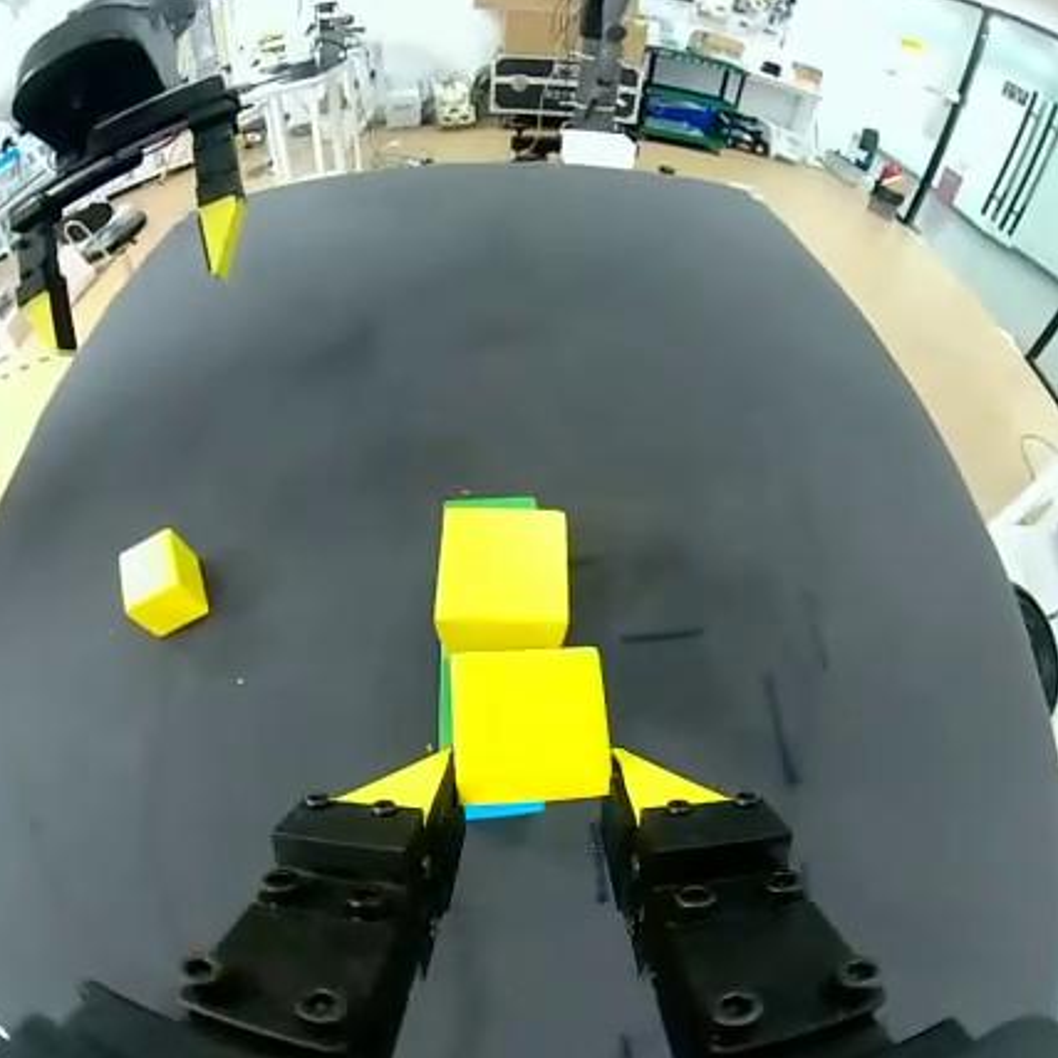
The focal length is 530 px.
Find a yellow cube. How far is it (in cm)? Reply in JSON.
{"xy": [531, 744], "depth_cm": 9.8}
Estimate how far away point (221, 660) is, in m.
0.187
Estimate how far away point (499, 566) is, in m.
0.119
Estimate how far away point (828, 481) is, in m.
0.259
